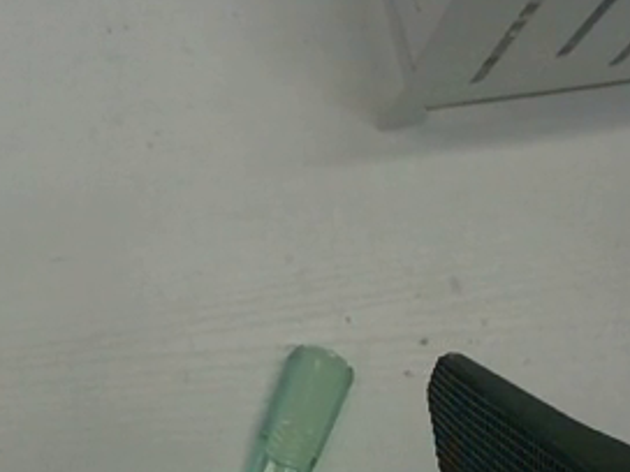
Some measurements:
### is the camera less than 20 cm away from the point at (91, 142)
no

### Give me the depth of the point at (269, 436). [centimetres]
35.4

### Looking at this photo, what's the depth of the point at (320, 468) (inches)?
14.3

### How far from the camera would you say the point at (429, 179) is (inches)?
16.2

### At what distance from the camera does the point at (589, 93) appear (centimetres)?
43.8

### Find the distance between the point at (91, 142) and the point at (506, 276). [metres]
0.189

